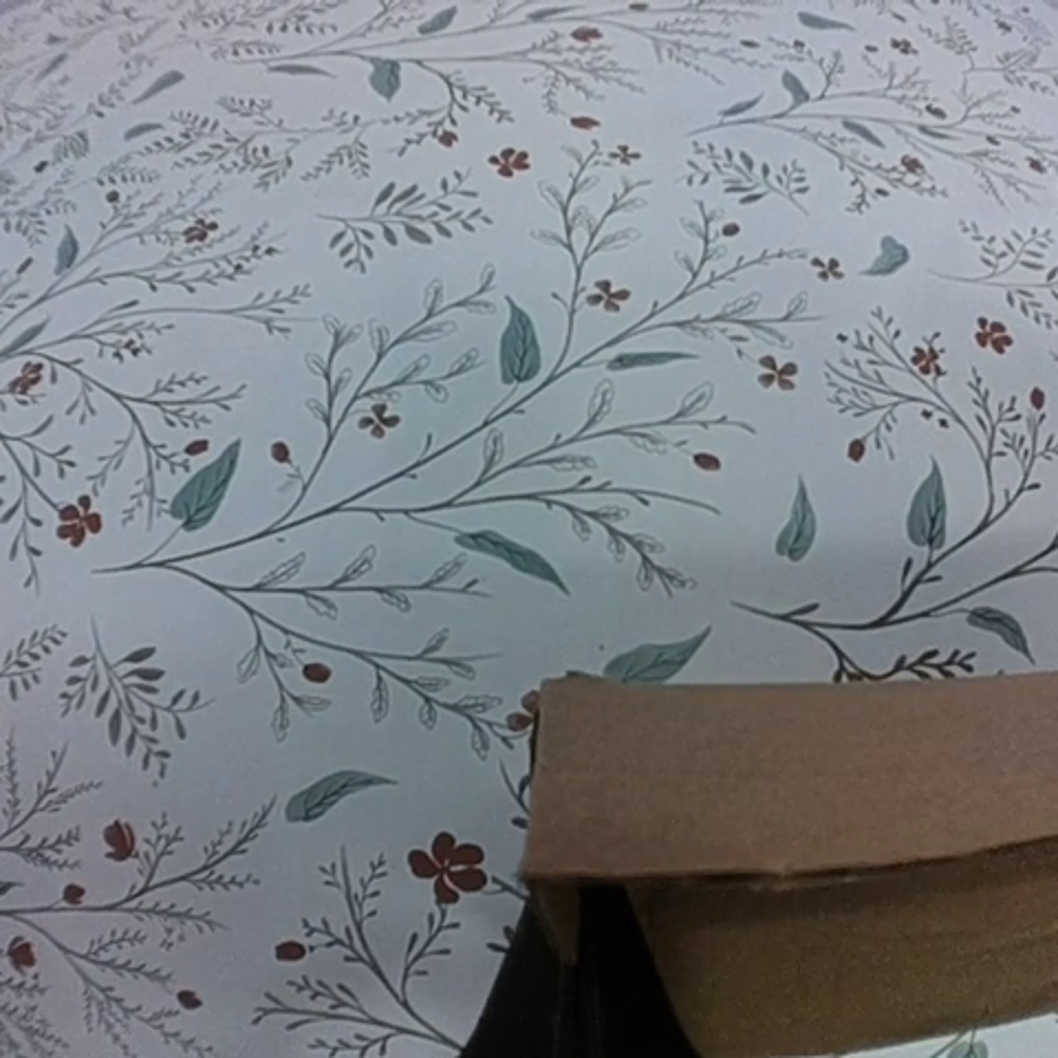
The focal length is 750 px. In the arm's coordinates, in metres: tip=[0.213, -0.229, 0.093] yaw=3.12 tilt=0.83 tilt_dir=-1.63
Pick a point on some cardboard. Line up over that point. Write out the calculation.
Cardboard: at (871, 865)
Where the gripper would land: (579, 906)
Offset right in the image ≈ 0.030 m
Offset up in the image ≈ 0.006 m
Image right, in the arm's axes = (cos(yaw), sin(yaw)) = (cos(3.12), sin(3.12)) = (-1.000, 0.022)
Image up, in the arm's axes = (-sin(yaw), cos(yaw)) = (-0.022, -1.000)
Move = offset right * image right + offset up * image up = 0.030 * (-1.000, 0.022) + 0.006 * (-0.022, -1.000) = (-0.030, -0.005) m
Target = tip + move = (0.213, -0.229) + (-0.030, -0.005) = (0.183, -0.234) m
Distance to move = sqrt((-0.030)^2 + (-0.005)^2) = 0.030 m
Lined up to begin with (within 0.02 m)? 0.030 >= 0.02, so no
